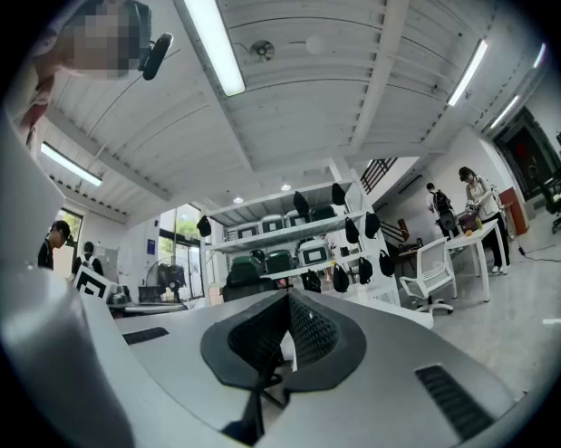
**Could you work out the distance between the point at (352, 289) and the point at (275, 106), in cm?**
I'd say 249 cm.

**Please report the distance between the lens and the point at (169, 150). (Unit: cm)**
The depth is 165 cm.

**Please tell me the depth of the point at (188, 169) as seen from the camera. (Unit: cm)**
The camera is 213 cm from the point at (188, 169).

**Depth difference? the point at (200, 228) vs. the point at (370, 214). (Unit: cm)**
My estimate is 22 cm.

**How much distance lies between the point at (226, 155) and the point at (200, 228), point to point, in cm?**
I'd say 134 cm.

